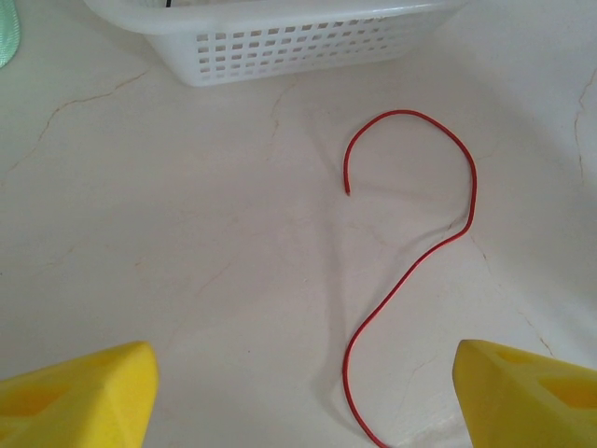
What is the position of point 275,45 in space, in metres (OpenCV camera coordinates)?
(-0.015, -0.112, 0.229)

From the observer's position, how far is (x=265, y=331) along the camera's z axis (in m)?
0.239

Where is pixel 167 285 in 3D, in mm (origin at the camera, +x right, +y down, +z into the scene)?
(-86, 40, 238)

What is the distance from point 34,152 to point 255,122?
0.504 feet

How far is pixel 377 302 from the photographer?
0.255m

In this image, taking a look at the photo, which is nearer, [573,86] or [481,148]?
[481,148]

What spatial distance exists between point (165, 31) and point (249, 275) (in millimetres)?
150

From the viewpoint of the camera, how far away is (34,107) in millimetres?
258

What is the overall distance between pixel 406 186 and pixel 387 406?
0.516ft

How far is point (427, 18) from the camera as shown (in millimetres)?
235

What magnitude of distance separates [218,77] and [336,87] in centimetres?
9.6

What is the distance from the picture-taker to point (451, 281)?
0.880 ft

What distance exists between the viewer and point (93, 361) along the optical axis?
0.080 metres

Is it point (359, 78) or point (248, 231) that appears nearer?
point (248, 231)

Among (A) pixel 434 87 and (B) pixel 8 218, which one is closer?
(B) pixel 8 218

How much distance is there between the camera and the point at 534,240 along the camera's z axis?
288mm

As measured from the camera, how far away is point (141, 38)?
28.5 cm

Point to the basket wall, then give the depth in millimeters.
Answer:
(298, 48), 241 millimeters
